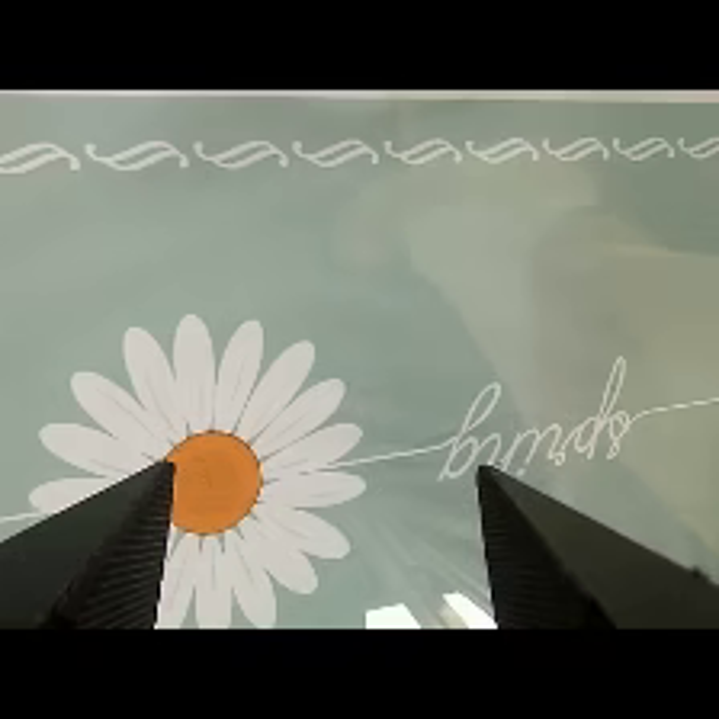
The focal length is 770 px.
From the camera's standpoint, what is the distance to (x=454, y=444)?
310mm

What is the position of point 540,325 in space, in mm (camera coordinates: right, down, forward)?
(85, -19, 318)

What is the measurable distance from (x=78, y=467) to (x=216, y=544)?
5.7 cm

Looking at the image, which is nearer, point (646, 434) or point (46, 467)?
point (46, 467)

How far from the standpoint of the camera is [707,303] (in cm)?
35.1

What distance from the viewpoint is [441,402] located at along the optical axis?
305 millimetres

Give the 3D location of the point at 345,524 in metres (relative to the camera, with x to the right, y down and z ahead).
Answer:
(0.004, 0.059, 0.297)

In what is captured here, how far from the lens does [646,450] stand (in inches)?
13.74

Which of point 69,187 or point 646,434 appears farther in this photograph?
point 646,434

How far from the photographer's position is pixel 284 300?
0.275m

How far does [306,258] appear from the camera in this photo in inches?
10.89

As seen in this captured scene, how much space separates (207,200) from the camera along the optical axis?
10.24 inches

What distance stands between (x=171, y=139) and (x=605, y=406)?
211 mm

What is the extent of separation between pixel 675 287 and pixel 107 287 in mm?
244

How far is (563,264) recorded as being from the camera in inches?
12.56

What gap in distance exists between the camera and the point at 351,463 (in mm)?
294

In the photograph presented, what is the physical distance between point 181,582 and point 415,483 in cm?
9.7

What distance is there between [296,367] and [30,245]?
3.86 inches

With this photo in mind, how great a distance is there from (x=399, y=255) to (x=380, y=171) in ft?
0.103

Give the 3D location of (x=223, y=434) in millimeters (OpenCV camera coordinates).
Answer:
(-39, 22, 273)

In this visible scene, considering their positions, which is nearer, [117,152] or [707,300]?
[117,152]
